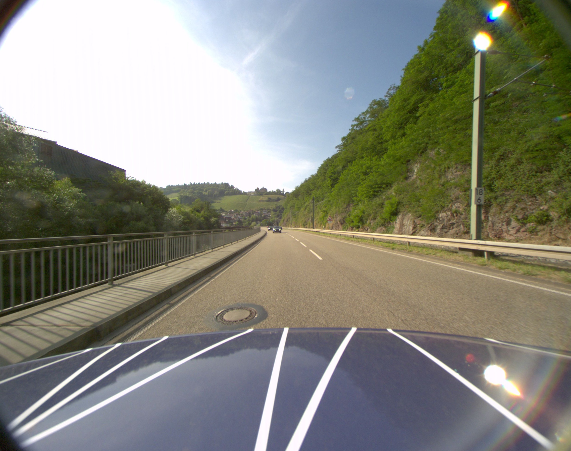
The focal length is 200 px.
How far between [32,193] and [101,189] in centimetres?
2027

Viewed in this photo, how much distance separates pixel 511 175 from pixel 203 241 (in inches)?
724

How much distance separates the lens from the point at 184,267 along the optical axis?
746 cm

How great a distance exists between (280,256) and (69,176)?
4453 cm

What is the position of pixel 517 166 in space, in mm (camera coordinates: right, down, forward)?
(14251, -3785, 12399)

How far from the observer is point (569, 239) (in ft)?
30.3

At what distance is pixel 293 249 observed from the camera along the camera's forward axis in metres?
12.9

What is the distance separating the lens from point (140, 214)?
31.5m

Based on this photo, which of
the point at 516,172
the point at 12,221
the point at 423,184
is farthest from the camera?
the point at 423,184

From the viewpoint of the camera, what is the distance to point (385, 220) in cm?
2800

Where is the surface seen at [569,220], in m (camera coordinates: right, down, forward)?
(13.27, -0.35, 9.40)

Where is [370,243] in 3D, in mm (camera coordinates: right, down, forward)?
(5701, 1088, 13619)

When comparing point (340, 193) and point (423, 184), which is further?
point (340, 193)

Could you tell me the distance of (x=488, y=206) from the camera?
13.6 meters

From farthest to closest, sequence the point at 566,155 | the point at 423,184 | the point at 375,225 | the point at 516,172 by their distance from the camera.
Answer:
the point at 375,225 > the point at 423,184 > the point at 516,172 > the point at 566,155

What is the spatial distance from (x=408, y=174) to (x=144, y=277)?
30924 mm

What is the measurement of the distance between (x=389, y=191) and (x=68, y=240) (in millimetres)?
38228

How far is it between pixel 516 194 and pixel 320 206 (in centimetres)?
6533

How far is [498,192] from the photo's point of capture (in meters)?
12.9

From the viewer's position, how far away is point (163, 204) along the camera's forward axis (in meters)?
46.1

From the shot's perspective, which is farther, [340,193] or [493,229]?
[340,193]

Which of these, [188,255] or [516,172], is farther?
[516,172]

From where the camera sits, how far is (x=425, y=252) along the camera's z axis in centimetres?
861
